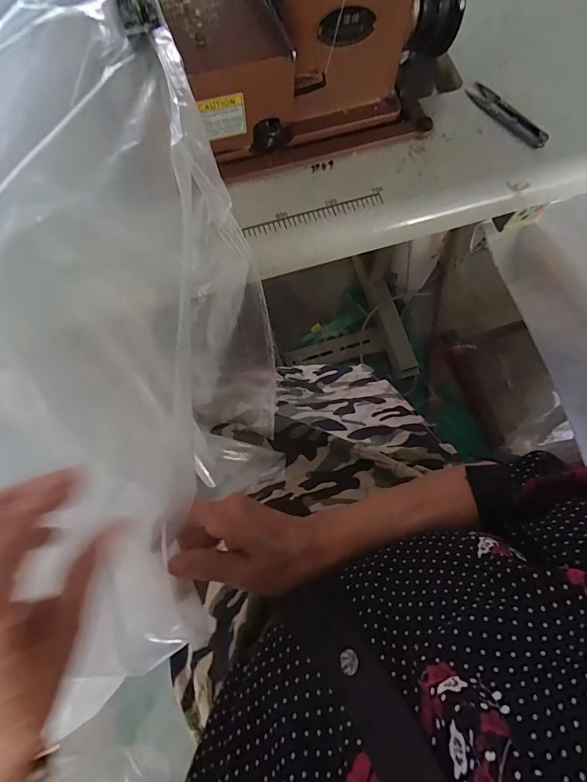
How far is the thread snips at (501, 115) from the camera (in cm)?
43.2
